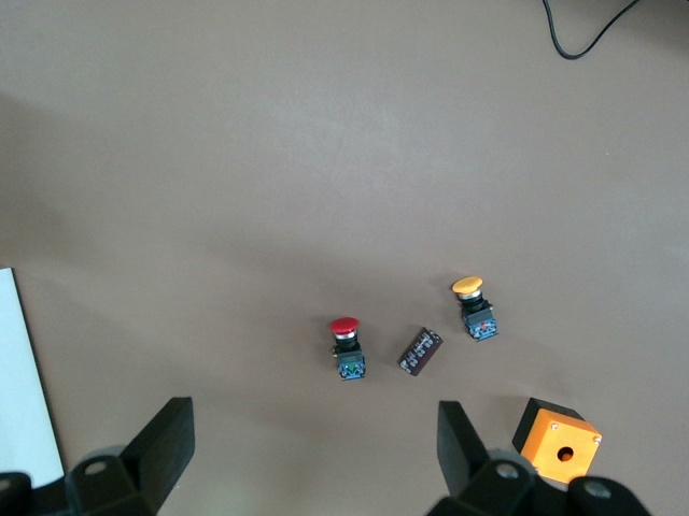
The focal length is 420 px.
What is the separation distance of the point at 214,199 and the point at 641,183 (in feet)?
1.82

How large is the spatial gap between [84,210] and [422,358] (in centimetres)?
49.1

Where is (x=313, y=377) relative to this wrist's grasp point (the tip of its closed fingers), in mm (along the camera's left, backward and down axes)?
(36, -420, 106)

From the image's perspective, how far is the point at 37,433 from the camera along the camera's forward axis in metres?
0.57

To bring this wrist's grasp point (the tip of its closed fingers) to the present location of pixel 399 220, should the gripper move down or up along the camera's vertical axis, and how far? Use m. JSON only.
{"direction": "up", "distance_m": 0.111}

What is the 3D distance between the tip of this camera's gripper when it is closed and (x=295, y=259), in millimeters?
403

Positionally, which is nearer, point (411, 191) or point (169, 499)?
point (411, 191)

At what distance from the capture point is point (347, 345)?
1.804ft

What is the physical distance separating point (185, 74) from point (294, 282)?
29.9 cm

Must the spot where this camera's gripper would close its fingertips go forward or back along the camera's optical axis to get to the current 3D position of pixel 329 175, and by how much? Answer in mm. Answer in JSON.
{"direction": "forward", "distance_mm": 376}

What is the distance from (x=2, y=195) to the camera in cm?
55.2

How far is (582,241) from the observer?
21.56 inches

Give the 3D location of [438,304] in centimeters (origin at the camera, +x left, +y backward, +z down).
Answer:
(-12.4, -56.5, 6.1)

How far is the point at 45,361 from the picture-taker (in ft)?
1.93

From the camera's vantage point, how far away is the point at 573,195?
53.8 centimetres

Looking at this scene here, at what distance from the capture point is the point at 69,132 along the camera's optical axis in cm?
53.7

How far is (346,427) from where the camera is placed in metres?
0.59

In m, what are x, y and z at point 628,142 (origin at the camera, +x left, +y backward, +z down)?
(-0.359, -0.527, -0.150)

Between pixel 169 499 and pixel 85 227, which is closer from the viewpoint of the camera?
pixel 85 227

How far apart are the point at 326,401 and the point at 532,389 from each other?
0.29 metres

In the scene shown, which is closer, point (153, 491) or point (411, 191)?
point (153, 491)

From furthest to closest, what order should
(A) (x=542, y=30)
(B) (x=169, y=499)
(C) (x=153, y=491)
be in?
(B) (x=169, y=499) > (A) (x=542, y=30) > (C) (x=153, y=491)

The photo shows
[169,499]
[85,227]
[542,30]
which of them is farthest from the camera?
[169,499]

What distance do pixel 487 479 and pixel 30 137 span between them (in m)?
0.66

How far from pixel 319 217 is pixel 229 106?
7.11 inches

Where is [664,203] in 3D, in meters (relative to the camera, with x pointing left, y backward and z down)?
(-0.414, -0.538, -0.073)

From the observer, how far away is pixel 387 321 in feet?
1.87
